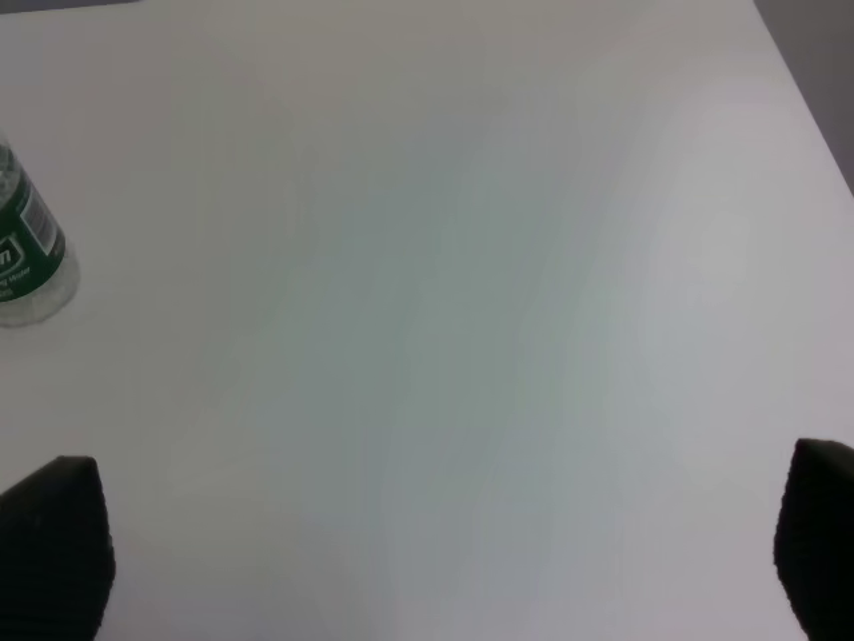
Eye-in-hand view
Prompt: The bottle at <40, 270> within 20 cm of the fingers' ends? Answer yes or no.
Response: no

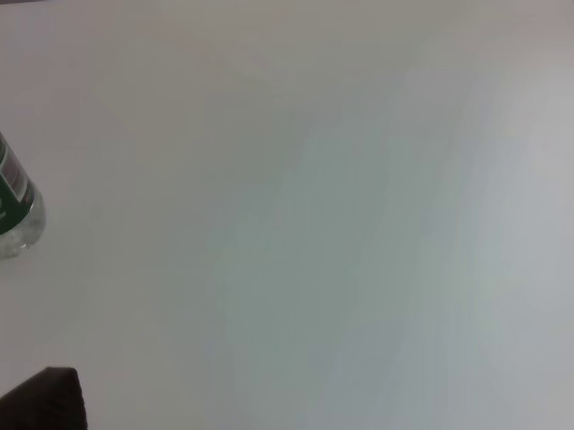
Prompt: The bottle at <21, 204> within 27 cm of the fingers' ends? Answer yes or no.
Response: no

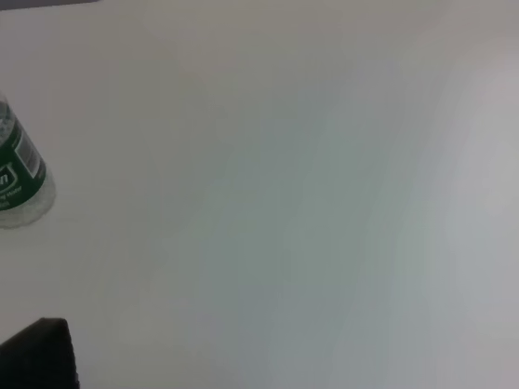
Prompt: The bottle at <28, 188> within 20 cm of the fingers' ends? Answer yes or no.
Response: no

